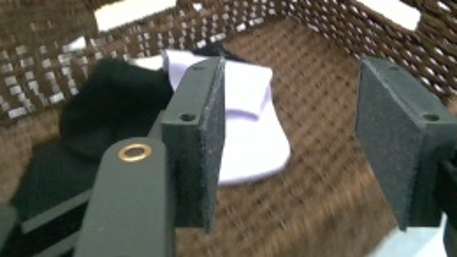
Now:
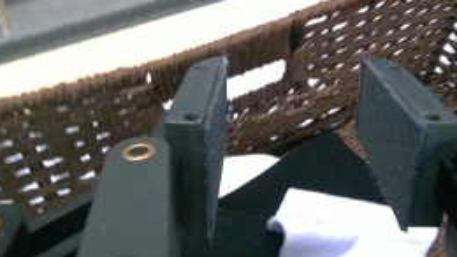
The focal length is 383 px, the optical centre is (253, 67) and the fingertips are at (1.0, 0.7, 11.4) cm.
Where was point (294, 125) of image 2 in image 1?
[187, 37]
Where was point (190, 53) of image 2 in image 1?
out of view
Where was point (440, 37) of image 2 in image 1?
out of view
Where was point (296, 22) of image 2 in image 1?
out of view
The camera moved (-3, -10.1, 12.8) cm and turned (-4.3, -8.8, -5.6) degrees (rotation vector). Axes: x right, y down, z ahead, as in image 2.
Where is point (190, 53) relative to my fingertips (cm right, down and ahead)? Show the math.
Match in image 1: out of view, so can't triangulate
Depth by eye ≈ 19.4 cm
Right of the camera = (x - centre x) * depth / focal length = (190 - 253) * 19.4 / 383 = -3.2 cm
Down from the camera = (y - centre y) * depth / focal length = (53 - 67) * 19.4 / 383 = -0.7 cm
Offset = (right, down, depth) - fingertips = (-3.2, -0.7, 19.4) - (1.0, 0.7, 11.4) = (-4.2, -1.4, 8.0) cm
Between the fingers? no
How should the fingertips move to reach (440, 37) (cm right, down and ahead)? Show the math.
Match in image 1: out of view, so can't triangulate
Depth by eye ≈ 29.6 cm
Right of the camera = (x - centre x) * depth / focal length = (440 - 253) * 29.6 / 383 = 14.5 cm
Down from the camera = (y - centre y) * depth / focal length = (37 - 67) * 29.6 / 383 = -2.3 cm
Offset = (right, down, depth) - fingertips = (14.5, -2.3, 29.6) - (1.0, 0.7, 11.4) = (13.5, -3.0, 18.2) cm
Between the fingers? no
